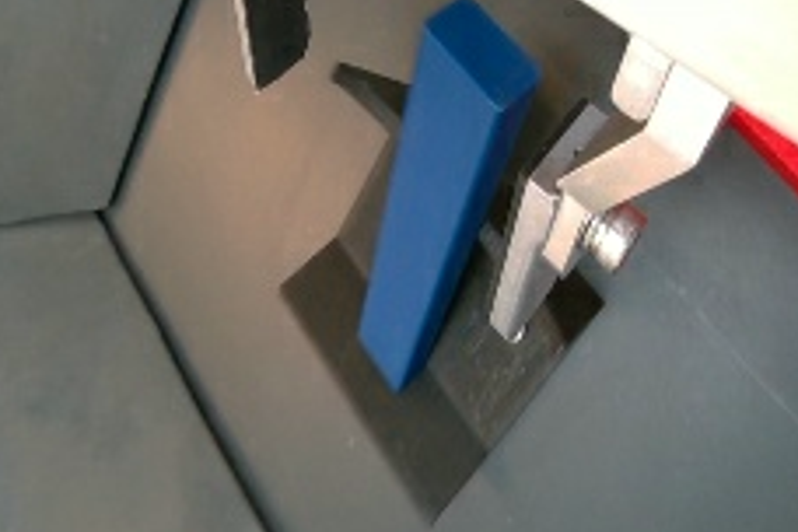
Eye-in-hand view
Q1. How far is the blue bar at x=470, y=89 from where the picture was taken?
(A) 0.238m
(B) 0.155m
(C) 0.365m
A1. (B)

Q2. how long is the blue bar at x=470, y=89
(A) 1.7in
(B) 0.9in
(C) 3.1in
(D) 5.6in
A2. (D)

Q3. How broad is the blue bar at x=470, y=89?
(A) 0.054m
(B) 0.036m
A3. (B)

